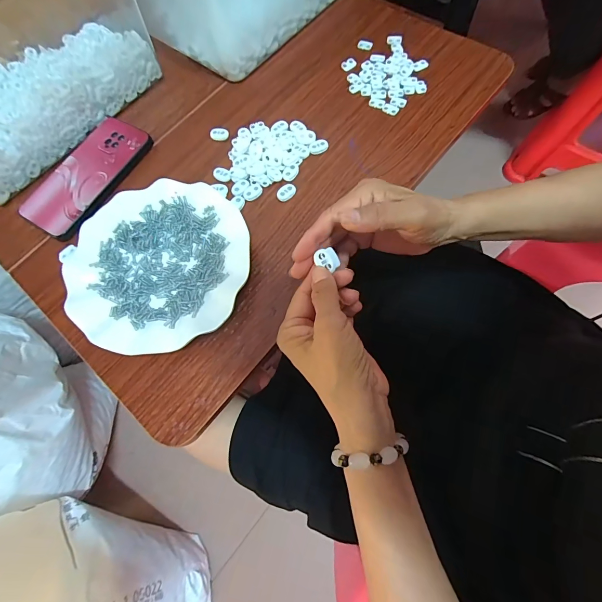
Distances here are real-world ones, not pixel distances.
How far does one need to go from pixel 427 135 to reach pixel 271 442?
1.274 ft

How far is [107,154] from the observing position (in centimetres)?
40.1

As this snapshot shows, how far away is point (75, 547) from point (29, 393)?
263 mm

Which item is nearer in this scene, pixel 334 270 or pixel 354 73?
pixel 334 270

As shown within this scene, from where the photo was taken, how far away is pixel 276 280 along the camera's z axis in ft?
1.111

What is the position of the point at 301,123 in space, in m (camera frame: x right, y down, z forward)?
(0.001, -0.209, 0.392)

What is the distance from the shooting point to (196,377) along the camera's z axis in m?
0.311

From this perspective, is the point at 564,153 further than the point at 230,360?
Yes

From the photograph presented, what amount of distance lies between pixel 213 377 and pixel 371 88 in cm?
38.4

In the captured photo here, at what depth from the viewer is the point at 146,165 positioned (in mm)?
401

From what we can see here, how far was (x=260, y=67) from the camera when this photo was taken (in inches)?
17.28

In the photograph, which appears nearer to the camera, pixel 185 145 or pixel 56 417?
pixel 185 145

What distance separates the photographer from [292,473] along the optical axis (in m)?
0.363

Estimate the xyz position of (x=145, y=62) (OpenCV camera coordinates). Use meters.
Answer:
(-0.199, -0.305, 0.425)

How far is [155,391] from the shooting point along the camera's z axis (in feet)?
1.014

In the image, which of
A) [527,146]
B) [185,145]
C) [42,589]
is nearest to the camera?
[185,145]

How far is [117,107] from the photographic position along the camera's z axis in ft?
1.418

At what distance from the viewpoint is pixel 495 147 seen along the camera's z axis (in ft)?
3.235

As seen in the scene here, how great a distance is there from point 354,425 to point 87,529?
0.608 metres

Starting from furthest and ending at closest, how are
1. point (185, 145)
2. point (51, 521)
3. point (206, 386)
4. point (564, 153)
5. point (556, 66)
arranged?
point (564, 153)
point (556, 66)
point (51, 521)
point (185, 145)
point (206, 386)

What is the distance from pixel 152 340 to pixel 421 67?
1.457ft

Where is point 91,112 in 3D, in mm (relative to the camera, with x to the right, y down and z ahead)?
(-261, -236, 414)

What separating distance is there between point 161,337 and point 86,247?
13.8 cm
